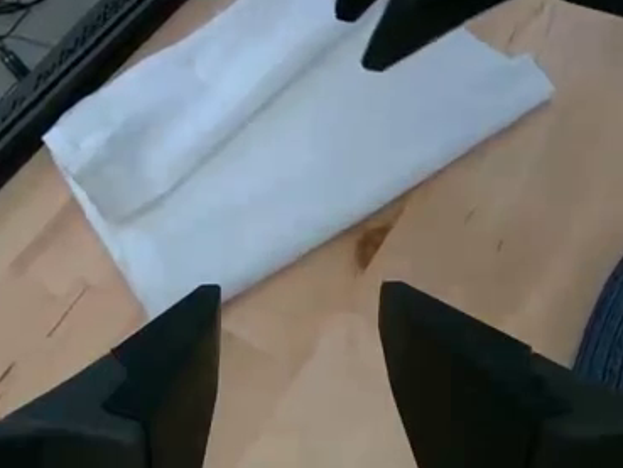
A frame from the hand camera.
Operator: Robot, how far are your fingertips from the white napkin at (245, 144)? [mm]
Robot: Approx. 219 millimetres
